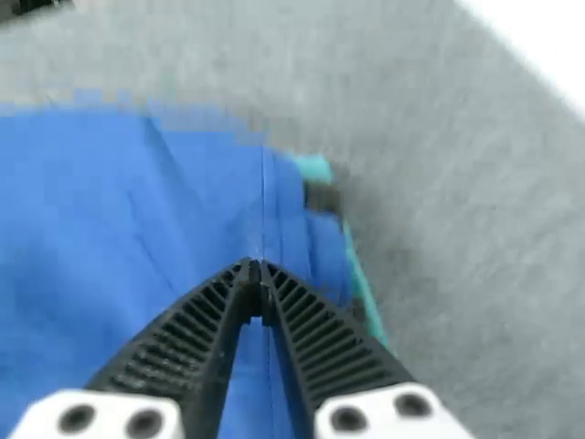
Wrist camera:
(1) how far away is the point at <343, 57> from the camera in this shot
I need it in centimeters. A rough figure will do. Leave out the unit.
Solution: 28
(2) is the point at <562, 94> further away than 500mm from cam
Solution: no
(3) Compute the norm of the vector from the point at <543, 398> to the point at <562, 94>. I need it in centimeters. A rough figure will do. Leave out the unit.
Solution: 19
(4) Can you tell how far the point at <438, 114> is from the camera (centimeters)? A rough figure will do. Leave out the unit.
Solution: 27
